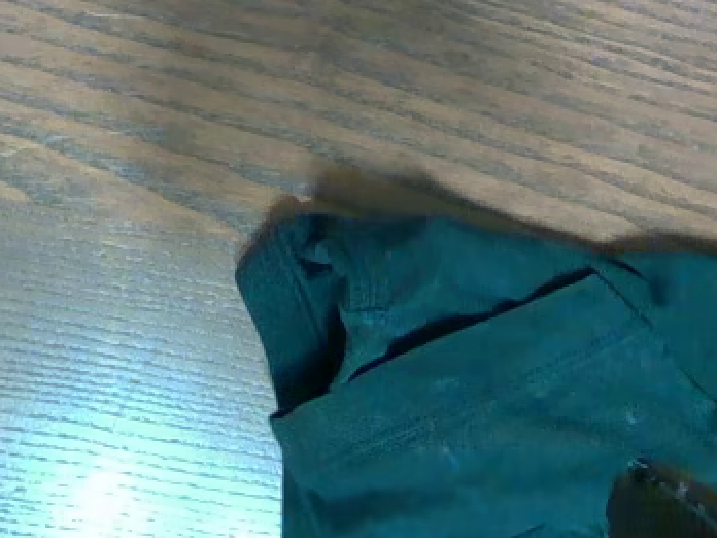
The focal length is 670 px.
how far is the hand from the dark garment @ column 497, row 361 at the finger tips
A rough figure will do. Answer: Estimated at 6 in.
